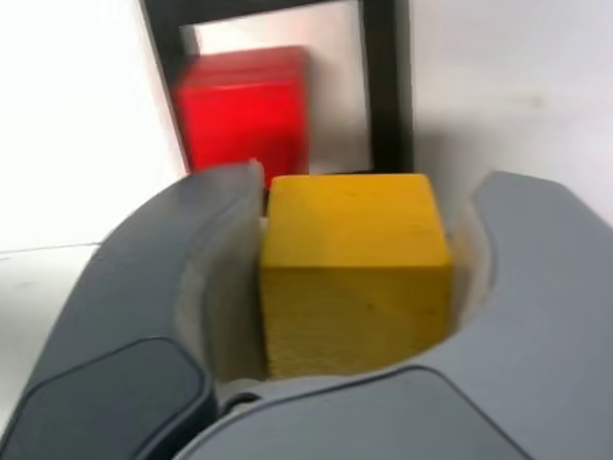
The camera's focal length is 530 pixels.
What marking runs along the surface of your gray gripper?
Dark curved outlines or seams
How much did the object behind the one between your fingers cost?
Can't tell from the photo
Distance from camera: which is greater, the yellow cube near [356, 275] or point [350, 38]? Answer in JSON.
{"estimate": "point [350, 38]"}
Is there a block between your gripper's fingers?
Yes, there is a block between them.
